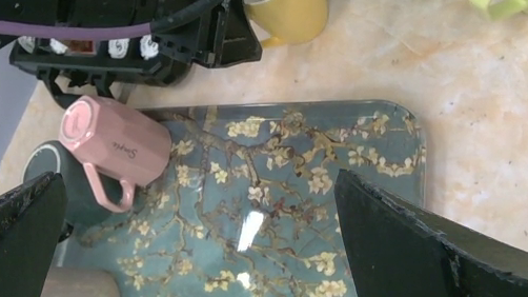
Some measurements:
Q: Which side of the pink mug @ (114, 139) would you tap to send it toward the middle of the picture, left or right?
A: Left
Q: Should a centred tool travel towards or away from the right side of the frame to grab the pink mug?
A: Away from
